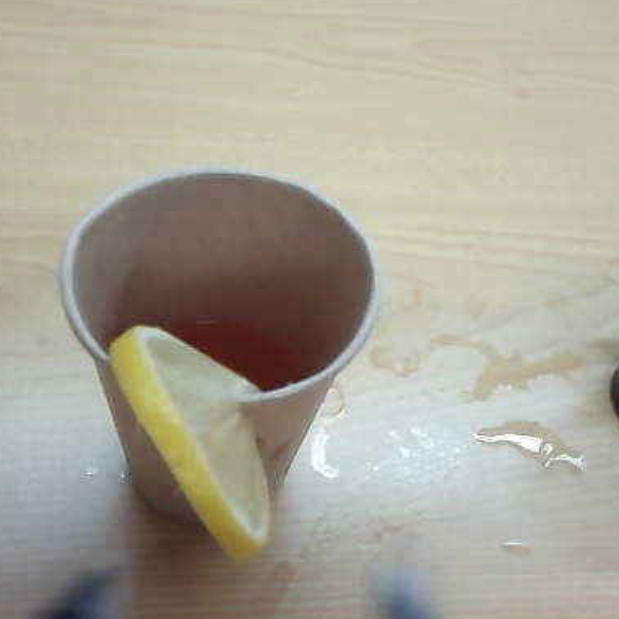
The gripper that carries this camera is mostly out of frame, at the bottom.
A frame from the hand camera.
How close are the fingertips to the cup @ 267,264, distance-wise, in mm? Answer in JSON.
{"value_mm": 134}
